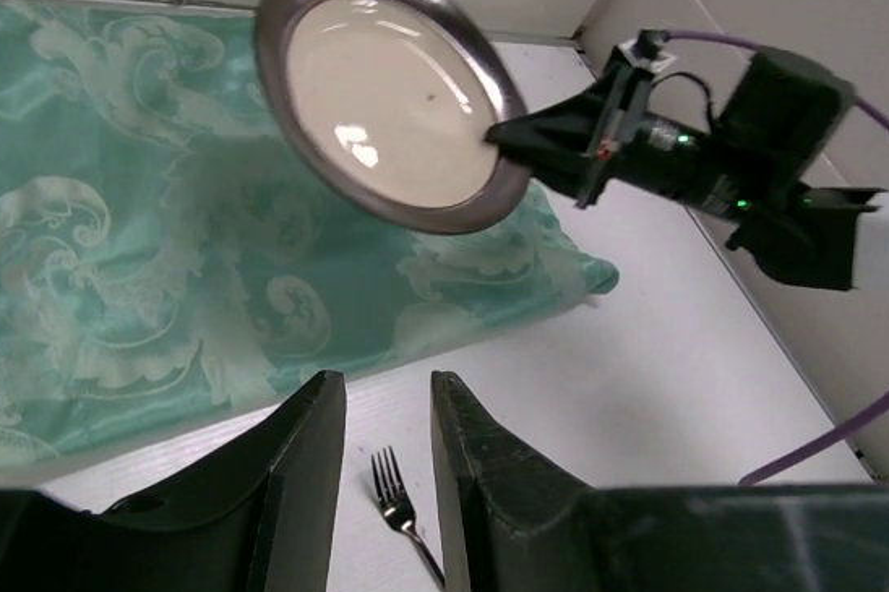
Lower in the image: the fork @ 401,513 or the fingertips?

the fork @ 401,513

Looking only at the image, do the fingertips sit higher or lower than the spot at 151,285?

lower

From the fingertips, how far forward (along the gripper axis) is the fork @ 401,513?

roughly 90 mm

